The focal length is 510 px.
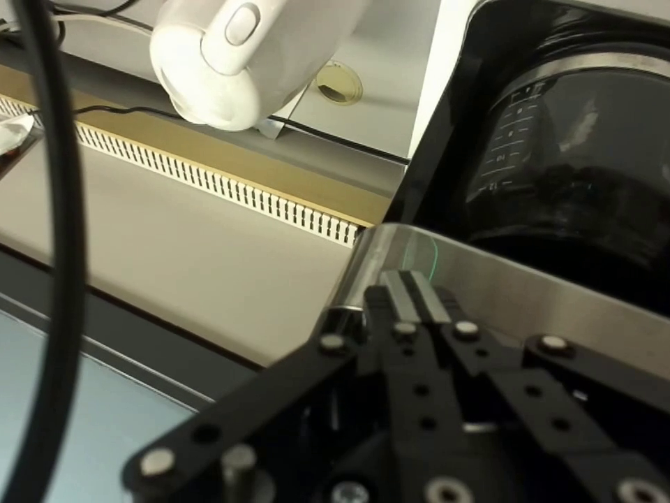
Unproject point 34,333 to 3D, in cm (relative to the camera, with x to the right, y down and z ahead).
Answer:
(-42.5, 11.6, 70.5)

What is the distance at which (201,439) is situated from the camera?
90mm

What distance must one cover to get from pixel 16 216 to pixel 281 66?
0.519 meters

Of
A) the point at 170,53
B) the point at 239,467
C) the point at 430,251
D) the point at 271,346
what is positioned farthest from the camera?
the point at 271,346

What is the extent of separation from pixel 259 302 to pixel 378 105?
0.300 meters

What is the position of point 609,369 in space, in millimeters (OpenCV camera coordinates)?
(60, 26, 116)

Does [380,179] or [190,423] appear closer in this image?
[190,423]

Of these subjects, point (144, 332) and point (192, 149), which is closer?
point (144, 332)

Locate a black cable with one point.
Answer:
(64, 244)

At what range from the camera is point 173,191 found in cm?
74.4

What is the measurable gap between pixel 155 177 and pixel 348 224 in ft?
1.032

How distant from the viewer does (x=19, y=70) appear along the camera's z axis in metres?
0.784

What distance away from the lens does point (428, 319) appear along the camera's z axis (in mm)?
140

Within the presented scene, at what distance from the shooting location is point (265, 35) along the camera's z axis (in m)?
0.366

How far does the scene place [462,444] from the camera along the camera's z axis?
0.279 feet

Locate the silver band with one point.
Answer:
(534, 293)

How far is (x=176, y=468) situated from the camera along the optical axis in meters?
0.082

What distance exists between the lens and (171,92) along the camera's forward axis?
44.7cm

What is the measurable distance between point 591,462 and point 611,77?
0.260 meters
